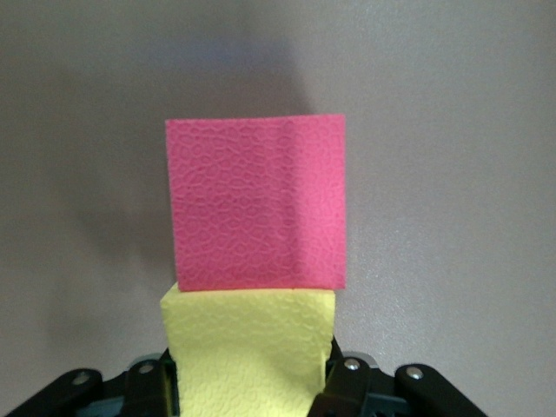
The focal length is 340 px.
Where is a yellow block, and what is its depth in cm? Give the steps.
Location: (249, 349)
Edges: (170, 350), (328, 355)
Size in the image = √((328 - 170)² + (355 - 350)²) = 158 px
Real size ≈ 5.5 cm
Distance from the camera = focal length · real size / size in the image = 340 · 5.5 / 158 = 11.8 cm
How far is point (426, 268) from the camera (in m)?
0.173
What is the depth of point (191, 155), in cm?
11.0
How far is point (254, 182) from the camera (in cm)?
11.1
